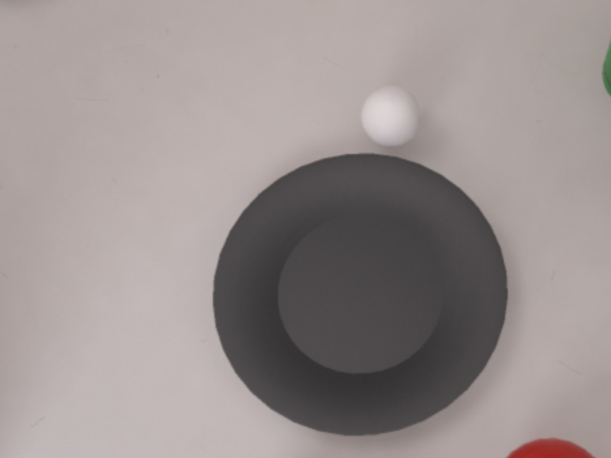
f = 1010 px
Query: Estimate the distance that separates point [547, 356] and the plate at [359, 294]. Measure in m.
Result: 0.134 metres.
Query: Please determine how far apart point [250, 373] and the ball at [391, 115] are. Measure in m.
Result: 0.201 metres.
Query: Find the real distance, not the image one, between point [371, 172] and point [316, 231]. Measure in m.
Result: 0.057 metres.
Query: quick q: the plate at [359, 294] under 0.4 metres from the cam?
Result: No.
